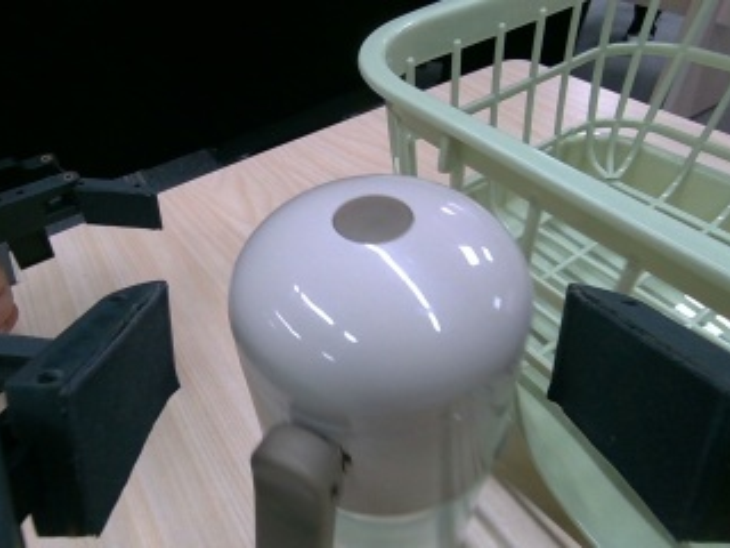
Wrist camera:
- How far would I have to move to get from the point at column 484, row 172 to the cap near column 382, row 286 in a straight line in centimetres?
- around 8.3 centimetres
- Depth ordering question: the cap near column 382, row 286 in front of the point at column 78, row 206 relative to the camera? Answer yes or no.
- yes
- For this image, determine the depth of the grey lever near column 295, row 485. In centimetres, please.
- around 7.5 centimetres
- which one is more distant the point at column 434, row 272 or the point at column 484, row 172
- the point at column 484, row 172
